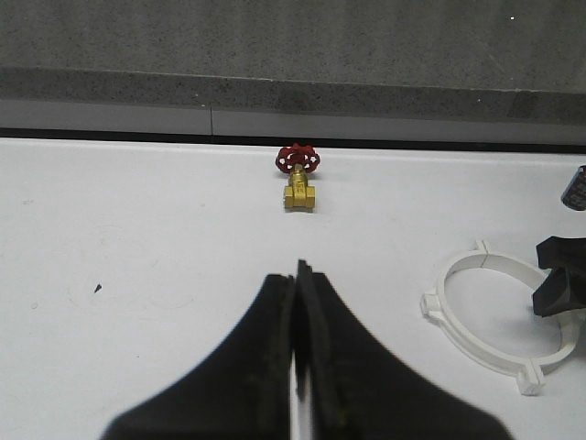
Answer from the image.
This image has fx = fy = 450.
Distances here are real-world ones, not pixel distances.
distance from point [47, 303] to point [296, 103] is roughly 34 centimeters
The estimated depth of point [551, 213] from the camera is 52 centimeters.
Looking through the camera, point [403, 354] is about 38 centimeters away.
